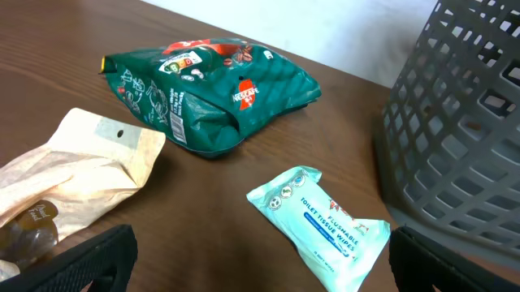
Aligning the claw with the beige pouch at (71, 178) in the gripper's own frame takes 13.9 centimetres to the left and 3.3 centimetres down.
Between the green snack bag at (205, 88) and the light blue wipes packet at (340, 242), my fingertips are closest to the light blue wipes packet.
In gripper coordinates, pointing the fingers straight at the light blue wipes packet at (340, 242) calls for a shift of 6.6 centimetres to the right and 9.6 centimetres down.
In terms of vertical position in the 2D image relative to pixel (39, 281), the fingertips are further up.
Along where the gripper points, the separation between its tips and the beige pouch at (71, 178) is 9.1 centimetres.
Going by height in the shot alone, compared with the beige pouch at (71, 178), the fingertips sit lower.
